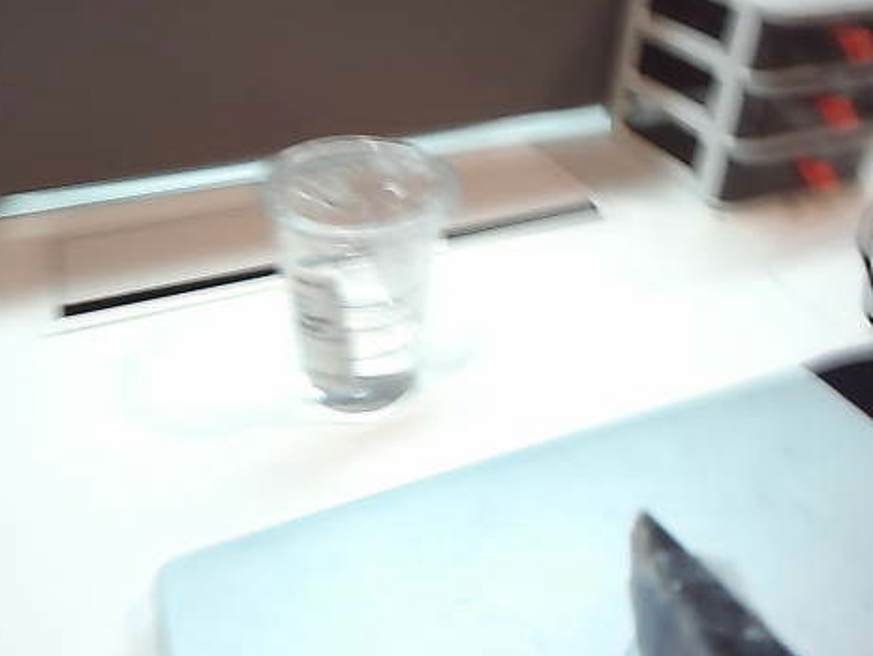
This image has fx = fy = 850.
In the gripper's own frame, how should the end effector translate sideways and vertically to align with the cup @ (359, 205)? left 0.2 centimeters, then down 10.1 centimeters
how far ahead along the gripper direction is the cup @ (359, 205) 26.5 centimeters
